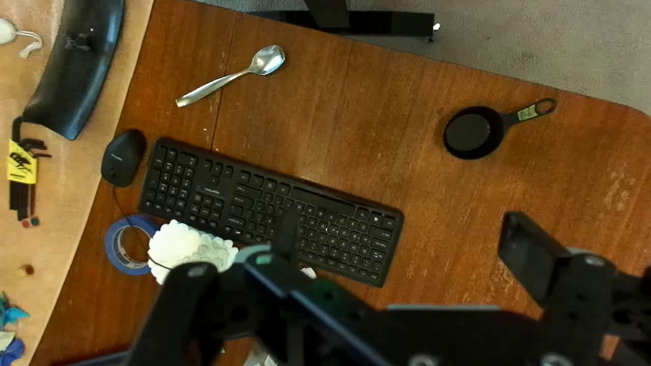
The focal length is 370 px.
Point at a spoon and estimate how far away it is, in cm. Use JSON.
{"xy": [228, 76], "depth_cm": 62.4}
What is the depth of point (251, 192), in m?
0.643
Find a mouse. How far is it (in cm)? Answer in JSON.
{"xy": [123, 157], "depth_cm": 64.2}
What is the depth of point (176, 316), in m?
0.090
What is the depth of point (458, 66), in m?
0.589
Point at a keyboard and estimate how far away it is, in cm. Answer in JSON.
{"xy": [266, 206], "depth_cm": 64.3}
